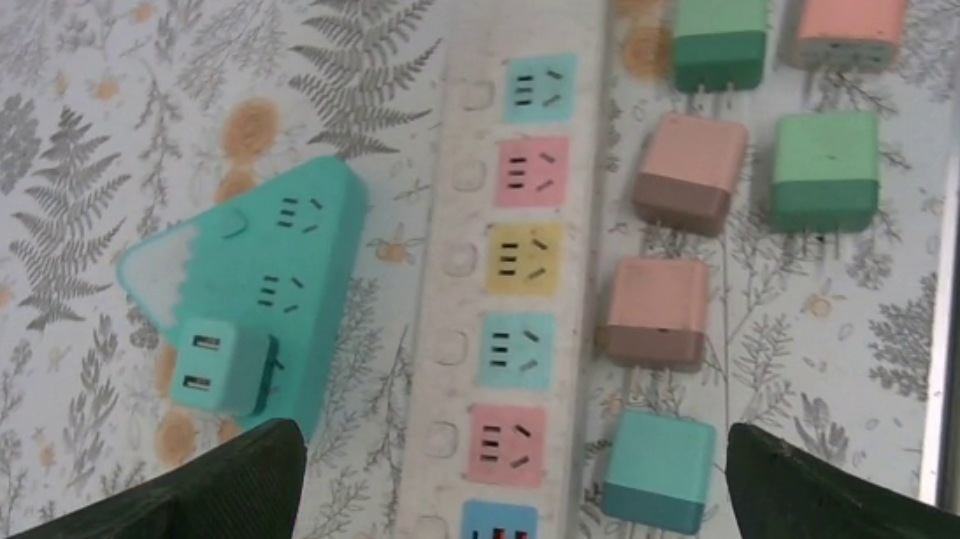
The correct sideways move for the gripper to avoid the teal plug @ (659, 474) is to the left.
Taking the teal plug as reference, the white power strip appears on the left side in the photo.
